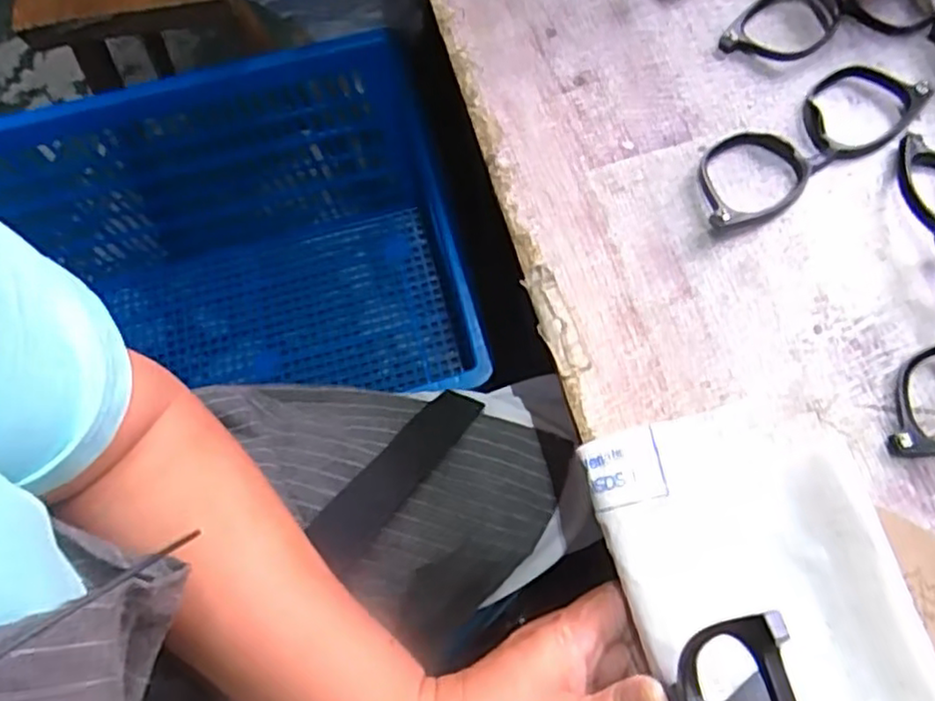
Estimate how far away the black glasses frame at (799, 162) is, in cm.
35.3
